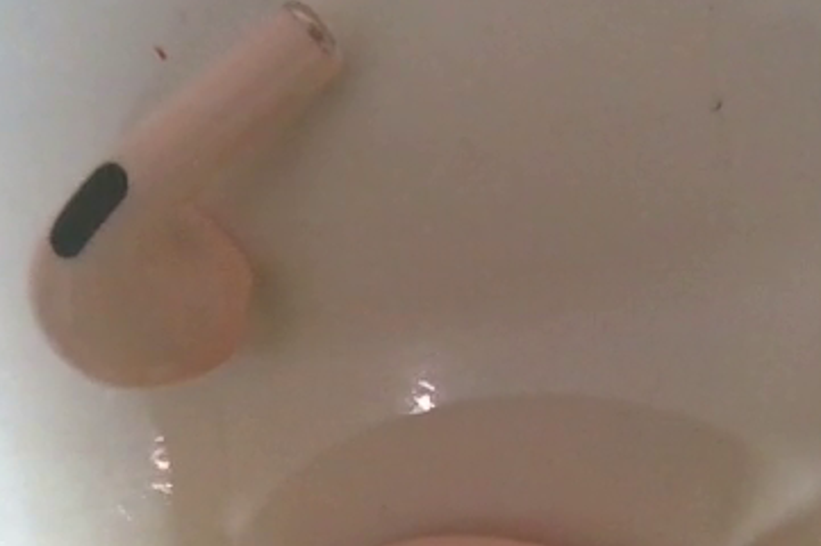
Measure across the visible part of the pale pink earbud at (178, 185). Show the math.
Physical size ≈ 2.7 cm
Edge pixels: (108, 385), (225, 55)
Apparent size = √((225 - 108)² + (385 - 55)²) = 350 px
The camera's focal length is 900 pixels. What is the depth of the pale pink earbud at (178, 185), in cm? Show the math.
Depth = focal length × physical size / apparent size = 900 × 2.7 / 350 = 6.9 cm
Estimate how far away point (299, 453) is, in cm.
8.5
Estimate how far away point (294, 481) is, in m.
0.087
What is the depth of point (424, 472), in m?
0.085
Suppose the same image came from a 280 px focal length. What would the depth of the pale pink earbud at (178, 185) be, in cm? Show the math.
Depth = focal length × physical size / apparent size = 280 × 2.7 / 350 = 2.2 cm
